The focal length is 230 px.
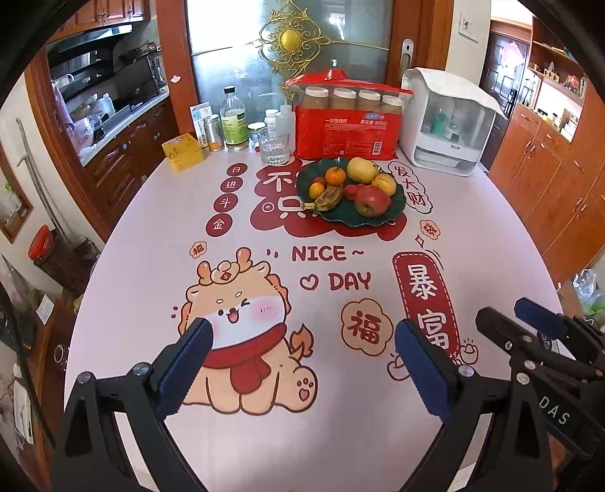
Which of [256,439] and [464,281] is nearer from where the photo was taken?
[256,439]

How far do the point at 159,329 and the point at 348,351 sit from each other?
0.957 feet

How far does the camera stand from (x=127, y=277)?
36.4 centimetres

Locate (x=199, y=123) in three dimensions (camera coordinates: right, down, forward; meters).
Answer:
(-0.316, -0.414, 0.591)

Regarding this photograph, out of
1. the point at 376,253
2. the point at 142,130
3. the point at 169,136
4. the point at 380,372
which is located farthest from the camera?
the point at 169,136

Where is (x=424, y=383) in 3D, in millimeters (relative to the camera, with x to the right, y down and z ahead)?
(51, 52, 76)

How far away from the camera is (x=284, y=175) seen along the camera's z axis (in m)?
0.542

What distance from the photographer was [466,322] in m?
0.313

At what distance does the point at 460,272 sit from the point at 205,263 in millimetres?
478

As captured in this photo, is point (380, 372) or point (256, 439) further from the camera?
point (380, 372)

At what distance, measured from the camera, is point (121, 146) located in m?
1.066

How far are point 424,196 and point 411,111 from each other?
252mm

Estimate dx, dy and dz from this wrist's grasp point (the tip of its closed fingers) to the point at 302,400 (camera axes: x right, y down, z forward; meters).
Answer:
(0.002, 0.151, 0.129)

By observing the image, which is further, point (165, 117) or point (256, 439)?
point (165, 117)

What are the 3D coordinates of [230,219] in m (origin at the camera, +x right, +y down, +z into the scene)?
(-0.142, -0.075, 0.450)

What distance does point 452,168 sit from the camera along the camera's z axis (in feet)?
1.879

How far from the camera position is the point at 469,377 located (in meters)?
0.061

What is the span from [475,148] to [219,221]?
2.359 feet

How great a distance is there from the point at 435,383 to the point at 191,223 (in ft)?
1.588

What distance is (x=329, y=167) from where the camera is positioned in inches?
20.80

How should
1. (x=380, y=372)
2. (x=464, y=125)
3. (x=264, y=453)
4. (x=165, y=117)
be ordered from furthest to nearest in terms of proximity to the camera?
1. (x=165, y=117)
2. (x=464, y=125)
3. (x=380, y=372)
4. (x=264, y=453)

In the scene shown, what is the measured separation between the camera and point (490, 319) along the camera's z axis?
0.359 feet

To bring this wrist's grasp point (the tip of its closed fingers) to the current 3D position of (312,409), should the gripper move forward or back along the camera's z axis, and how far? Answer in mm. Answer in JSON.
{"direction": "forward", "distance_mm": 121}

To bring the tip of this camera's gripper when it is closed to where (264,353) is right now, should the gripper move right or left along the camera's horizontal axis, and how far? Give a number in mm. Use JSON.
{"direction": "left", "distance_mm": 50}

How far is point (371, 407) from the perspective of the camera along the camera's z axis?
0.250 m

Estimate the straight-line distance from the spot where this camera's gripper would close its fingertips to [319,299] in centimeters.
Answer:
22.1

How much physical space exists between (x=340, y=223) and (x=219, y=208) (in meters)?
0.255
